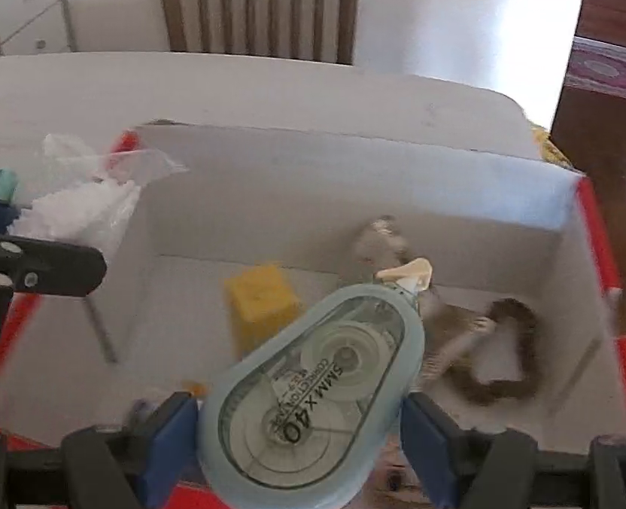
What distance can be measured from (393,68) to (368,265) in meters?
1.085

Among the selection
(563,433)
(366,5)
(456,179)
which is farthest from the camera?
(366,5)

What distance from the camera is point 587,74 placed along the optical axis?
2274 mm

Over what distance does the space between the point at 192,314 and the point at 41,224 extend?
181 millimetres

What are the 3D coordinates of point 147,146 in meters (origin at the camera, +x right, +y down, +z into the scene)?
(-0.101, -0.067, 0.328)

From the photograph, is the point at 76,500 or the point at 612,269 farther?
the point at 612,269

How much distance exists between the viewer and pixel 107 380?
0.313 meters

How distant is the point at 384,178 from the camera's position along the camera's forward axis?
324mm

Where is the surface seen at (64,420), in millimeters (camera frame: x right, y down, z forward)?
(-129, 85, 262)

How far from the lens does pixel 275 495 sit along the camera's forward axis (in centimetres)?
12.1

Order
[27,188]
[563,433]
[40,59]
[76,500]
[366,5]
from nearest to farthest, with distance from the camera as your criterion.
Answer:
[76,500]
[563,433]
[27,188]
[40,59]
[366,5]

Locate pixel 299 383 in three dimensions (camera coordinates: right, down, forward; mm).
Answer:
(-3, 34, 144)

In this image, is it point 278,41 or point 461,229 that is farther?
point 278,41

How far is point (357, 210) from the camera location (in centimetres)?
34.2

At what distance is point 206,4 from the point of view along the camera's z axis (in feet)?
3.824

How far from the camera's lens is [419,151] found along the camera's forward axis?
1.015 ft

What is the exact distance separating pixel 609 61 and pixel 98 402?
2.823m

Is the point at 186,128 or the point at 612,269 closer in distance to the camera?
the point at 612,269

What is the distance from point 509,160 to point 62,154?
0.232 m

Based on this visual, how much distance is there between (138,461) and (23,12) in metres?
1.317

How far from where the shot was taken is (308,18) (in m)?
1.172

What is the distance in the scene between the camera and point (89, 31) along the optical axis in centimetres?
130.8

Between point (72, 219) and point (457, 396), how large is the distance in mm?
227
